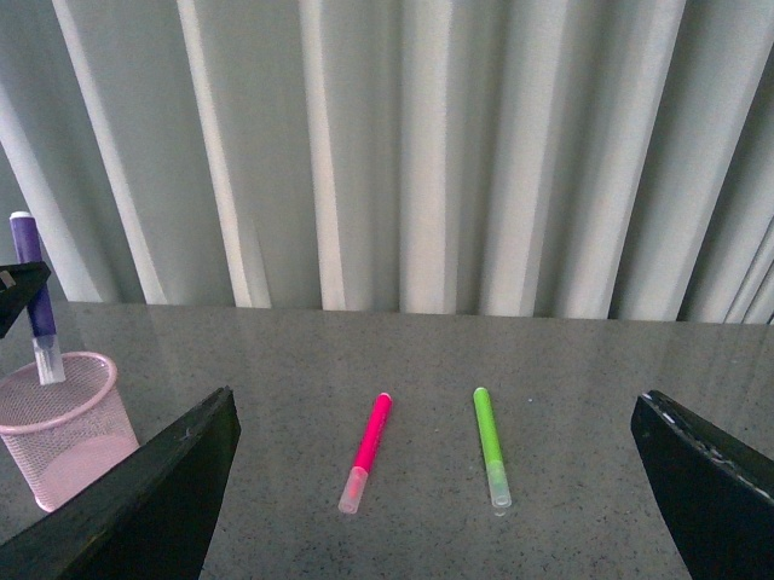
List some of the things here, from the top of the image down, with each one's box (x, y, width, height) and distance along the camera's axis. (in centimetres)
white curtain: [0, 0, 774, 323]; 57.1 cm
pink mesh cup: [0, 352, 138, 159]; 33.3 cm
green marker: [473, 387, 39, 122]; 39.1 cm
pink marker: [339, 393, 53, 121]; 39.4 cm

